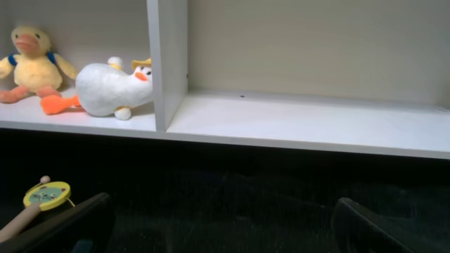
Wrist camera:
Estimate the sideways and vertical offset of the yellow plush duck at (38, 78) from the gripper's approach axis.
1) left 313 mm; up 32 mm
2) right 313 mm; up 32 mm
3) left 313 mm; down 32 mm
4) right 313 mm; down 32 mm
3
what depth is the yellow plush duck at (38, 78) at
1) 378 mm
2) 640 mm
1
